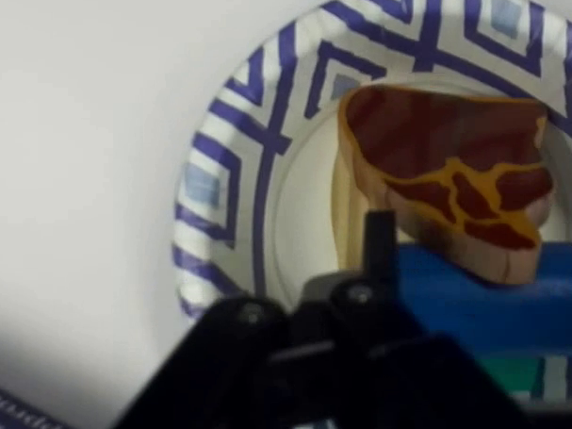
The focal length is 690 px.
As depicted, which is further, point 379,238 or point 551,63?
point 551,63

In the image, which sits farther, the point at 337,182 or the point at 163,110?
the point at 163,110

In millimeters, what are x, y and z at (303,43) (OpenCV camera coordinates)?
(6, -52, 210)

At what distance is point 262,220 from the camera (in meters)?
0.235

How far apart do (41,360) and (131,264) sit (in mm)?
43

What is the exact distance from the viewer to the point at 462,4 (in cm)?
20.0

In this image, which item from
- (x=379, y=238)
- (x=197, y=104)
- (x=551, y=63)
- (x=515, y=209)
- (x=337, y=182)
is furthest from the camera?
(x=197, y=104)

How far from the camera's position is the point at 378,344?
104 millimetres

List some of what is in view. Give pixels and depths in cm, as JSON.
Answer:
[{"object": "blue block", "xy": [520, 320], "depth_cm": 15.8}, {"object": "plate", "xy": [234, 142], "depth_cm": 21.6}]

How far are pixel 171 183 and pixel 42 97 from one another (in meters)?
0.053

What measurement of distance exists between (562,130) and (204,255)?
0.396 feet

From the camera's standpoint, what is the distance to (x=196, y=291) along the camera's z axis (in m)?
0.210

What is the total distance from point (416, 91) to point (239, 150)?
2.34 inches

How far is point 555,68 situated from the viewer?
20.2cm

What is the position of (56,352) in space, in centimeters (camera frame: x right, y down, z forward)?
(-7.6, 4.6, 25.1)

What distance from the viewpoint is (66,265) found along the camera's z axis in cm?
25.1

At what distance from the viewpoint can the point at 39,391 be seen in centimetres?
25.2

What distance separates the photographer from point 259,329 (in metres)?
0.114
